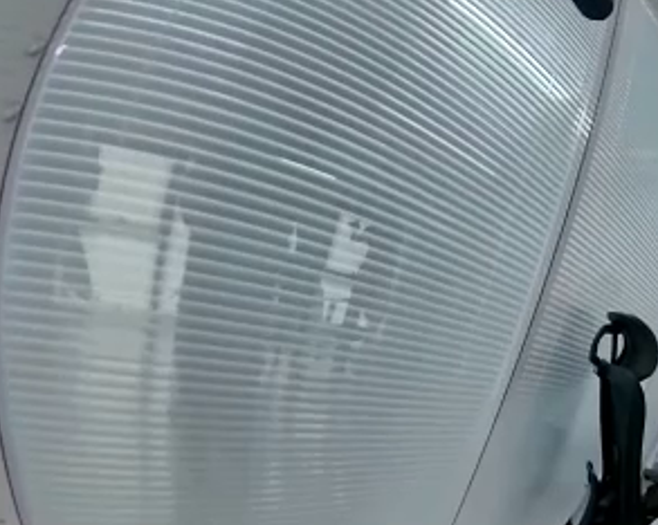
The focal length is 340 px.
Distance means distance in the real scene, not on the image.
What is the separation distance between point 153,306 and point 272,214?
0.242 metres

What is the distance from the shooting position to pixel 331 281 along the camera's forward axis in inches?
25.14

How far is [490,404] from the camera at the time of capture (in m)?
0.775

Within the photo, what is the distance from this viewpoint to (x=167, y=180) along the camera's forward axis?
1.826 feet

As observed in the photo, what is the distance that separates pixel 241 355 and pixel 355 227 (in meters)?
0.306

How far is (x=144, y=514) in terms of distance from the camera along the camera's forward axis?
550 millimetres

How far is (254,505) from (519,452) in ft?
2.663

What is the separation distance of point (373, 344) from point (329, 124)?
0.415 m

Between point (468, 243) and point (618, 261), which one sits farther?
point (618, 261)

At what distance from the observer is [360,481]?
0.669 meters

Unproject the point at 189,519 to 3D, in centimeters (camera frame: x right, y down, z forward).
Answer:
(-32.3, 49.2, 57.3)

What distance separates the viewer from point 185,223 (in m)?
0.569

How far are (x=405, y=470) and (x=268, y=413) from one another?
0.378 m

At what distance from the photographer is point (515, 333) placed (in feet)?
2.565

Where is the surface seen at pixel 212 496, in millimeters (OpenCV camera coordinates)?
(-265, 445, 586)

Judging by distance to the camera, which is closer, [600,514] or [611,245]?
[600,514]

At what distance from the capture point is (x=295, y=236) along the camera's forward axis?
61.7cm

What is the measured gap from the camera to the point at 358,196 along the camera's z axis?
0.642m

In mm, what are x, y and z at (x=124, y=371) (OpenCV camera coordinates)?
(-353, 159, 547)

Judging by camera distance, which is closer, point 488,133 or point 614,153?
point 488,133

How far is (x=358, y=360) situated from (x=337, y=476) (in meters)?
0.279
